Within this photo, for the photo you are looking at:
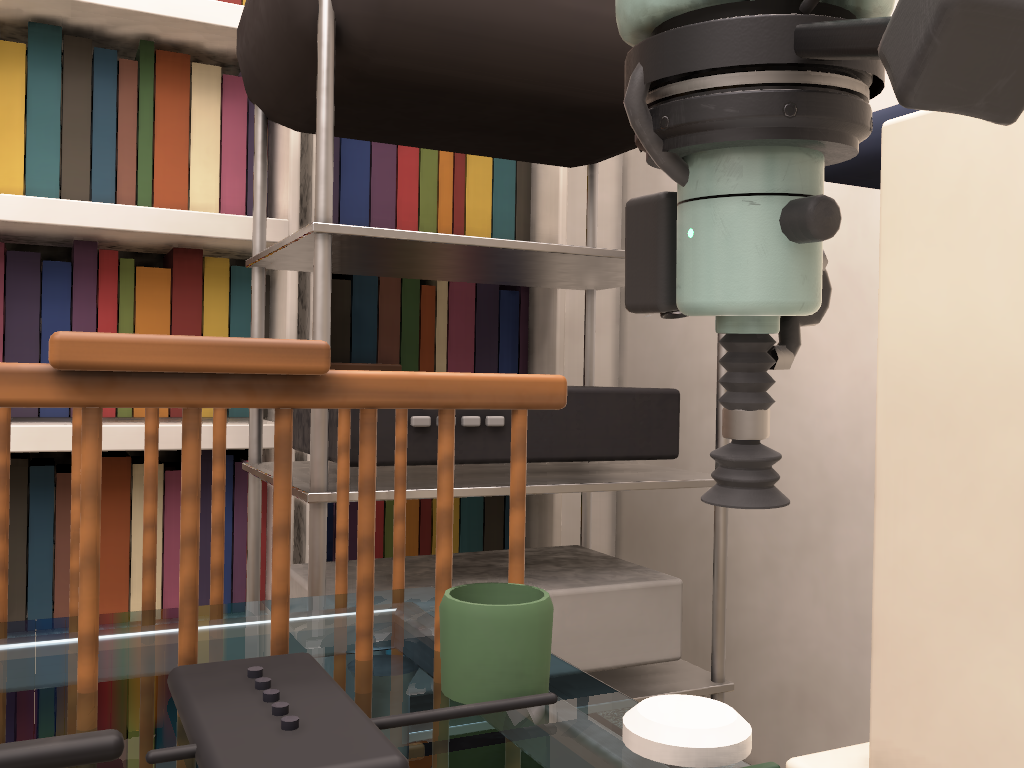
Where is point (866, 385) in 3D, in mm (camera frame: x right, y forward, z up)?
(816, 2183, -3)

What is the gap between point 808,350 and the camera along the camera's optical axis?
235.2cm

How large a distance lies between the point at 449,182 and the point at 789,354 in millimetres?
2038

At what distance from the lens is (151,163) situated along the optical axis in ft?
6.412

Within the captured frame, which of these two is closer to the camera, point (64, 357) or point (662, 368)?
point (64, 357)

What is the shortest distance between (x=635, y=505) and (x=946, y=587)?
2.225 metres

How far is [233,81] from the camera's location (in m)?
2.024

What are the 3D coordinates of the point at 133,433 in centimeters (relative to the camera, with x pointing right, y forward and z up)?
(-72.6, 181.9, -9.5)

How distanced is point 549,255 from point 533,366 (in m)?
0.889

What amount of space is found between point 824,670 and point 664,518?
72.5 cm

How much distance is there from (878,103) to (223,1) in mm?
1466

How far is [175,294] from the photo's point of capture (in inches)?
77.86

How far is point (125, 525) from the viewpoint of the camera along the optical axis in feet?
6.366

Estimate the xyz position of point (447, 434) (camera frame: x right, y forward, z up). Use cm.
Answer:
(-6.1, 89.9, -4.8)

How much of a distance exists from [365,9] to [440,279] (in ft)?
2.063

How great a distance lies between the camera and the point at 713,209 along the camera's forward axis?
0.828ft

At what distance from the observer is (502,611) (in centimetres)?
74.9

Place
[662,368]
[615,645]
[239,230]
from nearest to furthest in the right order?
[615,645], [239,230], [662,368]

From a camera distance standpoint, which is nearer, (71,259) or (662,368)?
(71,259)

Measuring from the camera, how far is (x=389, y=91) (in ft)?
4.687

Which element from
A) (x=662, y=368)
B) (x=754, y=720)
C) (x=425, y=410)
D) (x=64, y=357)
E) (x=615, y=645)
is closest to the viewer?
(x=64, y=357)

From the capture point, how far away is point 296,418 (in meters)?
1.619
